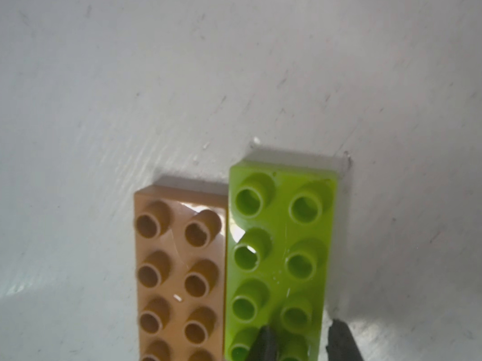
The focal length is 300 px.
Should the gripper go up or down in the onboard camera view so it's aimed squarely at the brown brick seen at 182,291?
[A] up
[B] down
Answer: A
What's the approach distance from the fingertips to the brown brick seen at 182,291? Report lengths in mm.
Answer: 6 mm
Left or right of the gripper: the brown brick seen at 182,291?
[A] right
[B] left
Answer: B
